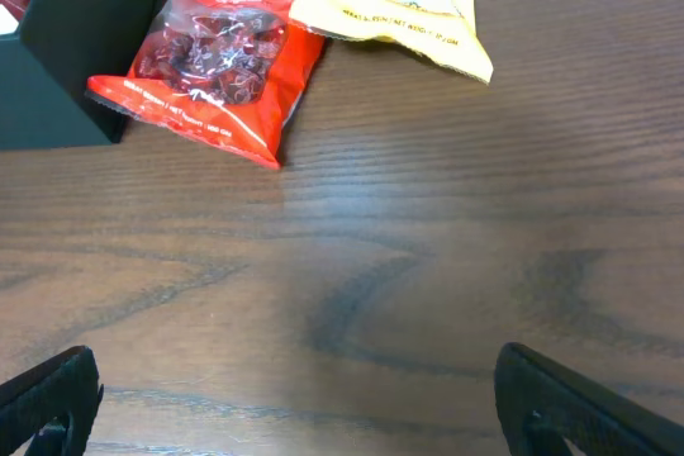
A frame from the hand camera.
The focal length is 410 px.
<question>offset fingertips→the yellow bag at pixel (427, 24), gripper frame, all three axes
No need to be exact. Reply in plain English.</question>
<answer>To get to the yellow bag: 3 in to the right, 3 in up and 6 in forward.</answer>
